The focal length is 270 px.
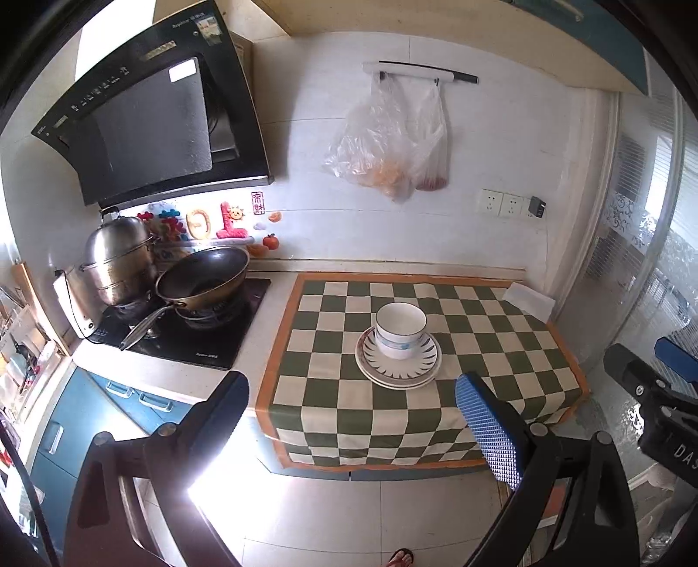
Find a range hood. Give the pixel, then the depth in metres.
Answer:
(153, 131), 0.451 metres

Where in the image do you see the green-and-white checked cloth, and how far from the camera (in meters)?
(493, 345), 0.679 meters

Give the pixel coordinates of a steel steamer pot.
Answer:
(118, 257)

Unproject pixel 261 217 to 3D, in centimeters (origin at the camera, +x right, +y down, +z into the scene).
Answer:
(-31.0, -26.8, 86.0)

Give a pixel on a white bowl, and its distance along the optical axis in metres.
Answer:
(400, 329), 0.584 metres

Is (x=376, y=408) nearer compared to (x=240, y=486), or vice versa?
(x=376, y=408)

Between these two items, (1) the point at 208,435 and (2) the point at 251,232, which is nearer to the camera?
(1) the point at 208,435

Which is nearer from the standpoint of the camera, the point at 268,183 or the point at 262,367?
the point at 262,367

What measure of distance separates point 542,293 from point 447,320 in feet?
1.57

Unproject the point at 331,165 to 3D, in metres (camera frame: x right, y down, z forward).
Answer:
(-0.051, -0.337, 0.640)

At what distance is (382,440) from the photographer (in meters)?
0.56

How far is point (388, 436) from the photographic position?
0.55 metres

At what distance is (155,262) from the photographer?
0.78 meters

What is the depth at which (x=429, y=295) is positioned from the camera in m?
0.87

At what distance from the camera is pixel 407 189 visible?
0.72m

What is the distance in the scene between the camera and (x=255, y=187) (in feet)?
2.61

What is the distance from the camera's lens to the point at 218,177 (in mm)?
676

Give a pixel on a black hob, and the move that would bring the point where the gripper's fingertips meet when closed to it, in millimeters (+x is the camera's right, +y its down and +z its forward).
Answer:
(192,332), offset (-473, 76, 564)

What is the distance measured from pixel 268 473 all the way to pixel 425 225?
1208mm

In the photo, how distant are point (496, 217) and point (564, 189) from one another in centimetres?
30.6

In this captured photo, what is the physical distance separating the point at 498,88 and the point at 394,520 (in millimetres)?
1668

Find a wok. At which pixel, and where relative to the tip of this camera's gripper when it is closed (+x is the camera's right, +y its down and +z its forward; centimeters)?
[205,272], offset (-48.3, -10.9, 66.6)

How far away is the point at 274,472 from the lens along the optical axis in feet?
3.04
